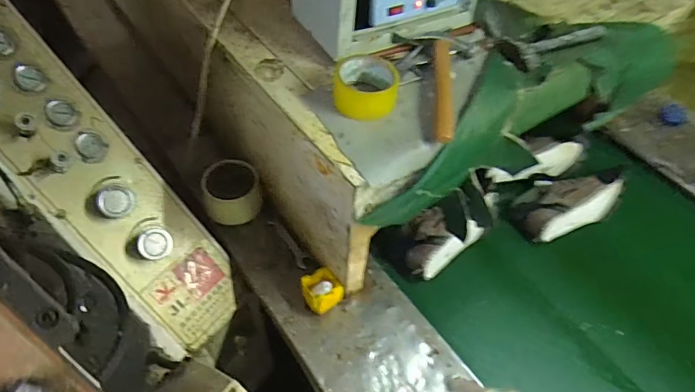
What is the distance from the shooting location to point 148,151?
3.390 feet

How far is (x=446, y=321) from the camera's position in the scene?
928 mm

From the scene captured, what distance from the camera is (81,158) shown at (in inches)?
30.69

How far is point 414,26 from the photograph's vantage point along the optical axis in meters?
0.767

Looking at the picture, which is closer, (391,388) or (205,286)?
(391,388)

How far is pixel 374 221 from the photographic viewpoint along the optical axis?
2.150ft

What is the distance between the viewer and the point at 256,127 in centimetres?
78.2

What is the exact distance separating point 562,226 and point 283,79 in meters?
0.691

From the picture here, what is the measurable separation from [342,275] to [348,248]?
111 mm

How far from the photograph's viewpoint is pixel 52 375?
1.093 feet

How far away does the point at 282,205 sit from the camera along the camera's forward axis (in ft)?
2.911

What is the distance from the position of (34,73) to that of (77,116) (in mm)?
91

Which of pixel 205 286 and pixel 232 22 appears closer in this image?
pixel 232 22

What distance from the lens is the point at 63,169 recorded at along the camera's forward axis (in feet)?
2.477

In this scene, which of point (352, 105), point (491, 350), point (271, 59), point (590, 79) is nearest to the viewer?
point (352, 105)

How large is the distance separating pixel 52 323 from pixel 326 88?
46.6cm

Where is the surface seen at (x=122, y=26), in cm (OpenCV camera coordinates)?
(-70.6, -53.0, 139.3)

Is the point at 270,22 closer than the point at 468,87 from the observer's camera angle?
No

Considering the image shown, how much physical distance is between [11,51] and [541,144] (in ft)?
3.575

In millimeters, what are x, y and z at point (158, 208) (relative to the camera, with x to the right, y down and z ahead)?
(-360, 25, 845)

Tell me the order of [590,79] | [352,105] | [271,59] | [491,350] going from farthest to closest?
1. [491,350]
2. [590,79]
3. [271,59]
4. [352,105]

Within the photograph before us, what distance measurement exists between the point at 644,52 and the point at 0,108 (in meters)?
1.235

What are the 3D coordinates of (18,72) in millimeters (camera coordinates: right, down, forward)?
(-533, -200, 719)
